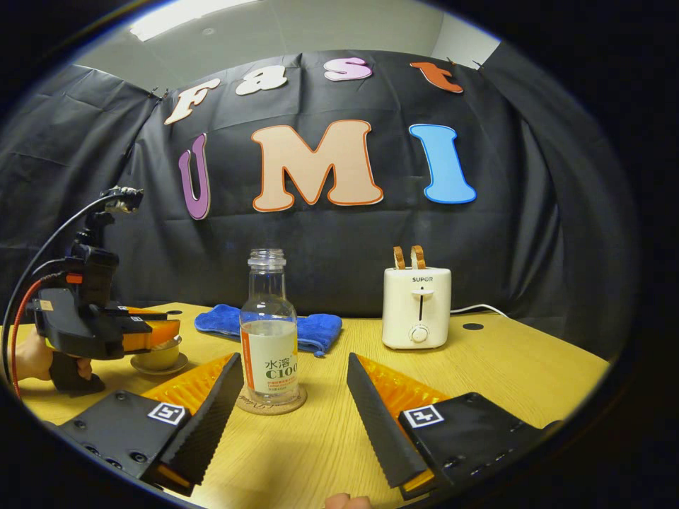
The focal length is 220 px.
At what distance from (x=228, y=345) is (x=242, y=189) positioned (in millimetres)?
512

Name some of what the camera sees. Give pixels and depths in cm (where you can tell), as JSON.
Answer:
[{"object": "round cork coaster", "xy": [269, 409], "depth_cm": 17.4}, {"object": "teacup", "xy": [158, 355], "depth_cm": 18.8}, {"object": "clear water bottle", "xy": [269, 331]}, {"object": "white toaster", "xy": [417, 308], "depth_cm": 38.5}]

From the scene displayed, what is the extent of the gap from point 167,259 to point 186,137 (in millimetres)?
600

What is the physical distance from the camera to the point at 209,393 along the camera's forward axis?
6.8 cm

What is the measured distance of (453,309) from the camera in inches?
22.33

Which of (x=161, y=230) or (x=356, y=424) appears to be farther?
(x=161, y=230)

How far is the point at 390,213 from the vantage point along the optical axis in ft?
1.84

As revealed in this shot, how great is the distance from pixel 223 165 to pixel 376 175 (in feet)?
1.62

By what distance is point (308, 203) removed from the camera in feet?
1.90

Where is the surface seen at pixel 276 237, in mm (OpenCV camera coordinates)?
(-181, -59, 602)

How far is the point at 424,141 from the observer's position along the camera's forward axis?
0.52 m

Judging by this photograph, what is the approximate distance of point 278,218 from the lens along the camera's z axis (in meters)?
0.59

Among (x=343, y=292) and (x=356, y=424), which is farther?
(x=343, y=292)

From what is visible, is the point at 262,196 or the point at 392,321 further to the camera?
the point at 262,196

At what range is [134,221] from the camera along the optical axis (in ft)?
1.69

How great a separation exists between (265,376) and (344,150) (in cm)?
62.0

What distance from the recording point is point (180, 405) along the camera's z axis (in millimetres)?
48

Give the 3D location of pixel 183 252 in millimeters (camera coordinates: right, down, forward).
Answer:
(-568, -20, 635)
